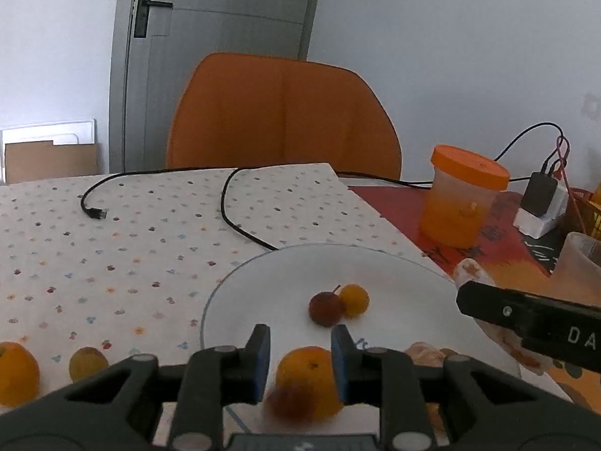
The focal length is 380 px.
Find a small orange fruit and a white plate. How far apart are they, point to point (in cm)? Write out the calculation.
Small orange fruit: pixel (353, 300), depth ≈ 27.8 cm
White plate: pixel (406, 281), depth ≈ 30.1 cm
Gap in the image plane ≈ 4.8 cm
Depth gap = 30.1 - 27.8 = 2.3 cm
Distance = sqrt(gap in the image plane^2 + depth gap^2) = sqrt(4.8^2 + 2.3^2) = 5.3 cm
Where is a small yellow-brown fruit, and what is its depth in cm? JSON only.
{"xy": [87, 361], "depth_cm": 18.3}
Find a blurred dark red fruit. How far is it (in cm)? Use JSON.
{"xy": [290, 405], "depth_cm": 18.8}
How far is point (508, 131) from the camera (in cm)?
79.8
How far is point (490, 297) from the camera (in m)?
0.16
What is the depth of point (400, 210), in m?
0.52
